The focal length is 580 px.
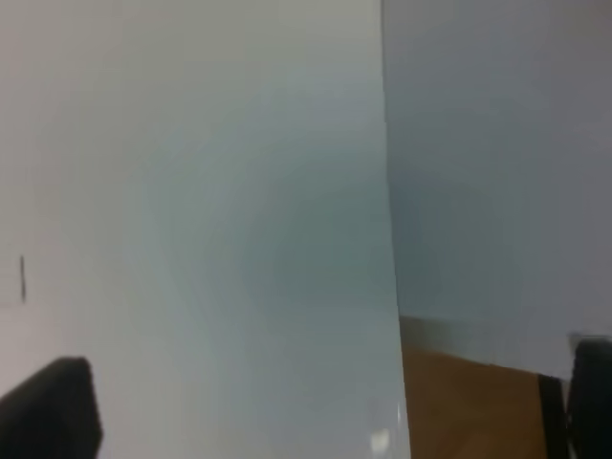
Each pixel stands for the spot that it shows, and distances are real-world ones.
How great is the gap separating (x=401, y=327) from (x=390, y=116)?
0.619 feet

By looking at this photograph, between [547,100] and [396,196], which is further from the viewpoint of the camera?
[396,196]

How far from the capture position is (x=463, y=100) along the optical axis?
0.436 metres

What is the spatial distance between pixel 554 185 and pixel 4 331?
37.3cm

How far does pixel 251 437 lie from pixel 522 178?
270mm

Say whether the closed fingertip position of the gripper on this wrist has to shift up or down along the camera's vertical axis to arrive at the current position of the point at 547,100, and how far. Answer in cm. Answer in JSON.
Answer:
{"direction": "up", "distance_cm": 11.0}

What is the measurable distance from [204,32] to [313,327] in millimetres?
248

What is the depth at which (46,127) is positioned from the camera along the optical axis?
0.417 metres

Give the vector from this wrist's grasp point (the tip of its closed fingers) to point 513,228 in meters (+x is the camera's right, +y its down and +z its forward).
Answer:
(0.140, -0.031, 0.284)

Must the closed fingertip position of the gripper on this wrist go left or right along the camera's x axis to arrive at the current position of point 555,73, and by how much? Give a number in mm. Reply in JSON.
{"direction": "right", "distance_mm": 147}

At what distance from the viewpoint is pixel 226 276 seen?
17.61 inches

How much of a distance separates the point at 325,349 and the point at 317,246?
3.29 inches

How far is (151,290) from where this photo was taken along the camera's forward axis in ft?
1.406

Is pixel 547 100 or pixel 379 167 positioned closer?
pixel 547 100

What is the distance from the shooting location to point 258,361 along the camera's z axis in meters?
0.449

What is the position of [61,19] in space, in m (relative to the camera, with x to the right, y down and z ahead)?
(-0.178, -0.152, 0.425)

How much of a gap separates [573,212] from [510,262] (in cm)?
6.6

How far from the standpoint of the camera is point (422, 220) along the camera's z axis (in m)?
0.492

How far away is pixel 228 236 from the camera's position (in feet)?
1.480

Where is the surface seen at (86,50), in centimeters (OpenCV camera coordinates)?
(-16.2, -13.2, 43.0)

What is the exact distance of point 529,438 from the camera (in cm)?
131.6

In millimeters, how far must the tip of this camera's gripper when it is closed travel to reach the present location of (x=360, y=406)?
373

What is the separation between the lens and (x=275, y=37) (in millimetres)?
478

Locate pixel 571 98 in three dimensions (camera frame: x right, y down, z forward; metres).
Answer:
(0.155, -0.078, 0.347)
